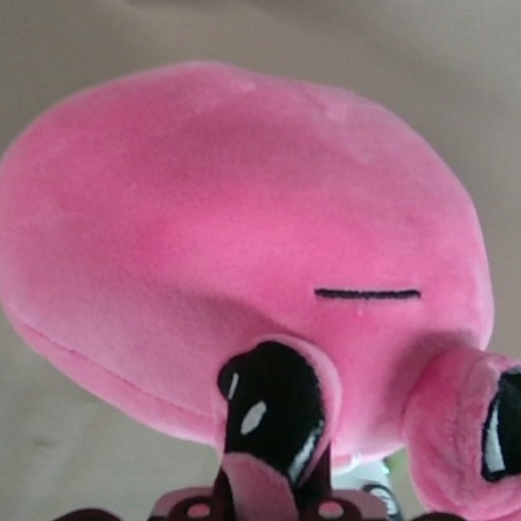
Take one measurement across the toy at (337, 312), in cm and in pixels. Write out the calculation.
True size ≈ 11.9 cm
Edge pixels: (112, 403), (484, 254)
Apparent size = √((484 − 112)² + (403 − 254)²) = 401 px
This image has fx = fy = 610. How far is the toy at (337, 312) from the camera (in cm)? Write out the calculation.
Depth = focal length × true size ÷ apparent size = 610 × 11.9 ÷ 401 = 18.1 cm
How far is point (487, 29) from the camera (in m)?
0.57
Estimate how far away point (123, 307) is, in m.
0.17
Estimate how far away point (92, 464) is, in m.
0.72
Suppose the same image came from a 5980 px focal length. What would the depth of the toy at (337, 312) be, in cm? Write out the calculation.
Depth = focal length × true size ÷ apparent size = 5980 × 11.9 ÷ 401 = 177.5 cm
